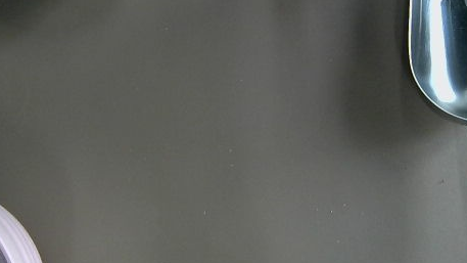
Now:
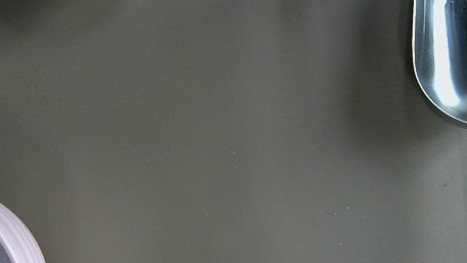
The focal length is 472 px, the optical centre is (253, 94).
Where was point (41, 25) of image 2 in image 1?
[36, 23]
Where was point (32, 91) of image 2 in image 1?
[27, 90]
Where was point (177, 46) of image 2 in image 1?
[173, 44]
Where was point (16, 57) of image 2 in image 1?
[12, 56]
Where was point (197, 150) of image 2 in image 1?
[194, 148]
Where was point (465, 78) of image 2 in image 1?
[462, 74]
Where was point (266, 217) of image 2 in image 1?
[263, 215]
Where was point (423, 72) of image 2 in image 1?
[420, 68]
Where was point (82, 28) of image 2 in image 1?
[77, 26]
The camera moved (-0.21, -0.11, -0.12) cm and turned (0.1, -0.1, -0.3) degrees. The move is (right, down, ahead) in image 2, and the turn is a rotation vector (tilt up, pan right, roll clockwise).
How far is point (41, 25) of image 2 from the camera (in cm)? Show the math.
Same point in image 1: (36, 23)
Lens distortion: small
With the camera's turn undone = (36, 23) rotated by (-0.1, 0.1, 0.3) degrees = (37, 23)
Parallax in x = 37 − 41 = -4 px, too small to triangulate
Depth by eye ≈ 40.8 cm
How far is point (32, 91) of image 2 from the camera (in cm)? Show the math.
Same point in image 1: (27, 90)
Lens distortion: small
With the camera's turn undone = (27, 90) rotated by (-0.1, 0.1, 0.3) degrees = (28, 90)
Parallax in x = 28 − 32 = -4 px, too small to triangulate
Depth by eye ≈ 40.3 cm
